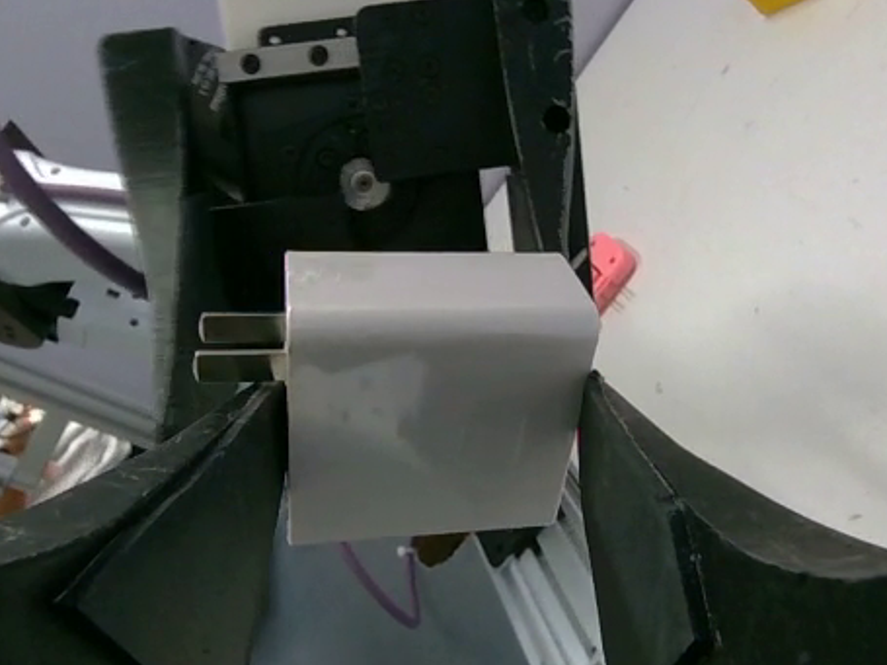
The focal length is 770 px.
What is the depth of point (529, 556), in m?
0.542
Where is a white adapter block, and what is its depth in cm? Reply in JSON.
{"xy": [435, 391], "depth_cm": 13.5}
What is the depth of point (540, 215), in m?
0.182
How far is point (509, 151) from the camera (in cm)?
22.2
